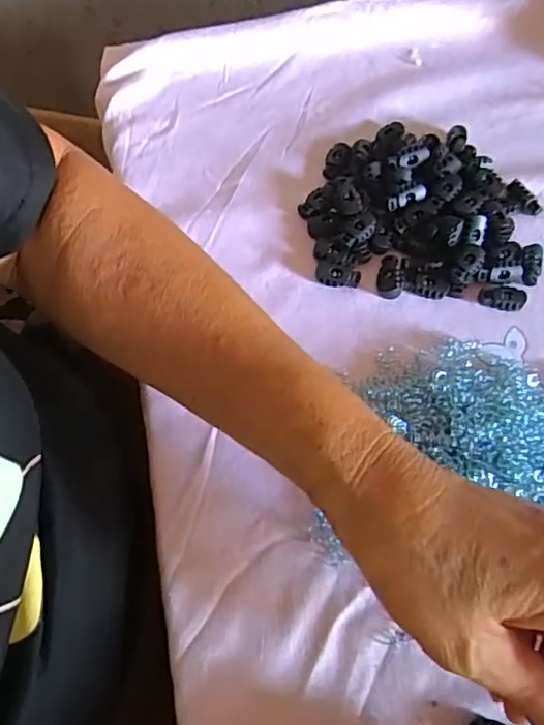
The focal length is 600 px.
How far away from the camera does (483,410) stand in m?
0.33

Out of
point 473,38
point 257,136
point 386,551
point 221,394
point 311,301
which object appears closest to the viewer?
point 386,551

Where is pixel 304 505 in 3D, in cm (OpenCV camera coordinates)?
(1.8, 7.7, 32.3)

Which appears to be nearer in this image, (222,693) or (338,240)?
(222,693)

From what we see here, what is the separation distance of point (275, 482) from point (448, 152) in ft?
0.84

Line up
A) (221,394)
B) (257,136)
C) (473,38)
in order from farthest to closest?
1. (473,38)
2. (257,136)
3. (221,394)

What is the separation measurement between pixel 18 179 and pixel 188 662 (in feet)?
0.77

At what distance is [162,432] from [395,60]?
1.134 ft

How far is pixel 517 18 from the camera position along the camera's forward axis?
0.49 meters

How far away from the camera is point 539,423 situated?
1.100 feet

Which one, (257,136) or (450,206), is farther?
(257,136)

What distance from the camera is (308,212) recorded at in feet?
1.30

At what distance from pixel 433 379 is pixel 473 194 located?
13.9 cm

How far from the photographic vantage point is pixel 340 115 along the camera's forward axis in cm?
44.6

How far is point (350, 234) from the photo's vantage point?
1.258 ft

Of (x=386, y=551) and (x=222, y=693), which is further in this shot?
(x=222, y=693)

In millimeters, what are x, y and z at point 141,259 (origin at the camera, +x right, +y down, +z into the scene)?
(-59, -47, 272)

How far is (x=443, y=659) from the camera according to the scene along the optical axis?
0.706 ft

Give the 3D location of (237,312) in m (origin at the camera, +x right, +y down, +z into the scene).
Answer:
(-0.015, -0.022, 0.266)

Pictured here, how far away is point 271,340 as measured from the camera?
25.8cm

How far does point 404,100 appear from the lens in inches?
17.86

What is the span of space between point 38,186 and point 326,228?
0.19 metres

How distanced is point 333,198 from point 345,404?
198mm
